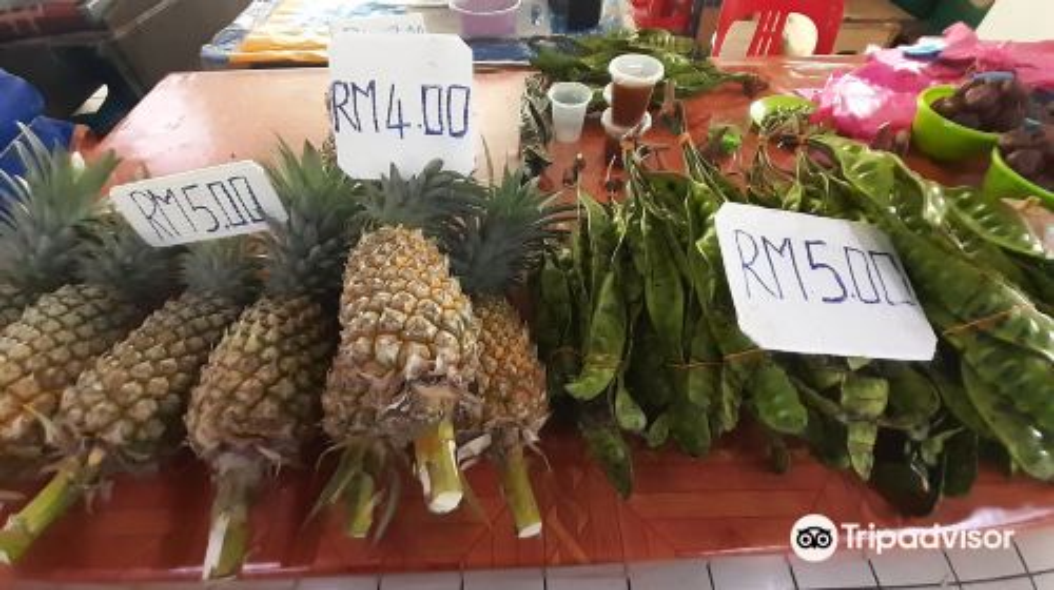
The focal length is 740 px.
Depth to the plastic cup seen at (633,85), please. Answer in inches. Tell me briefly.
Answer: Around 41 inches.
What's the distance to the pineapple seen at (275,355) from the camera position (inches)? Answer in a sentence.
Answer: Its depth is about 23 inches.
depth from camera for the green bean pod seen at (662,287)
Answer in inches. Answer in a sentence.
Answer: Its depth is about 26 inches.
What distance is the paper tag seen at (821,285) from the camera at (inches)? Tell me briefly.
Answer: 24 inches, roughly.
